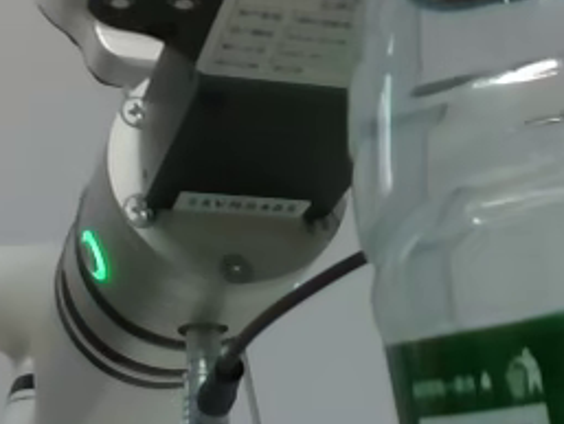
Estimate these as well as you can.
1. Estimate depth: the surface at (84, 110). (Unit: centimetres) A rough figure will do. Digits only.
75
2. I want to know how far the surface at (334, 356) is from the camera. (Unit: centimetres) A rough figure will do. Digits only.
77
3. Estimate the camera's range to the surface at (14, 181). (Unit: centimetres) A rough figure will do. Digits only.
75
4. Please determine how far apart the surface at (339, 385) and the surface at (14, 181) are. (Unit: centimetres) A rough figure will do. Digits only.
22
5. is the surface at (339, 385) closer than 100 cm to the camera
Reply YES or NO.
YES.
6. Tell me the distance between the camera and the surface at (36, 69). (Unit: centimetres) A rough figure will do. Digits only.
74
